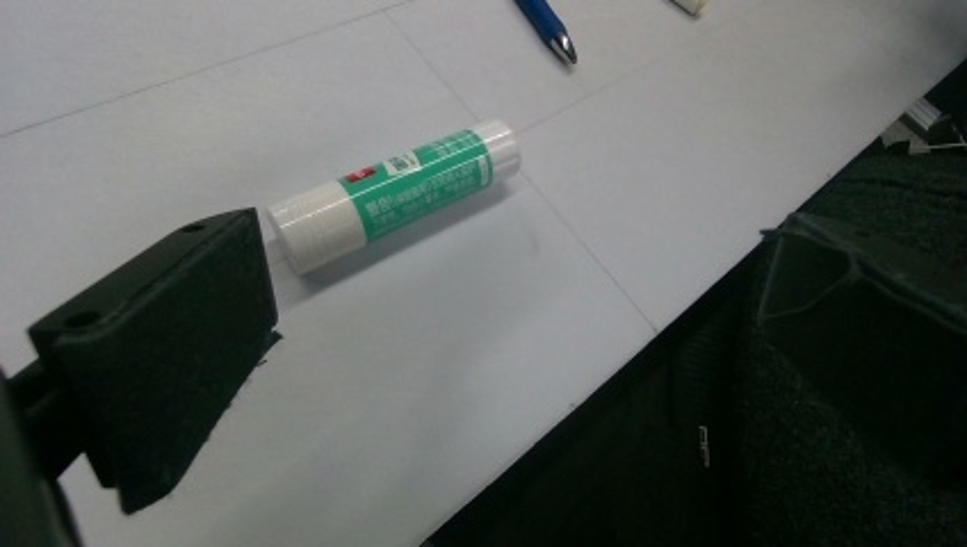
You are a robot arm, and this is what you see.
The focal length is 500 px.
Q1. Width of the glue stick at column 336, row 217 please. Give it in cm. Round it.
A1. 2 centimetres, roughly.

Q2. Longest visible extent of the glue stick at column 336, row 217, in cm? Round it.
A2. I'd put the glue stick at column 336, row 217 at 10 centimetres.

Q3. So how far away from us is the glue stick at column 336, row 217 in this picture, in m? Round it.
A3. I'd estimate 0.17 metres.

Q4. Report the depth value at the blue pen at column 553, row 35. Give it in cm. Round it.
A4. 25 centimetres.

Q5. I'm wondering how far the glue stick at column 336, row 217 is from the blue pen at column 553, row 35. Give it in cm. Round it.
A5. Roughly 16 centimetres.

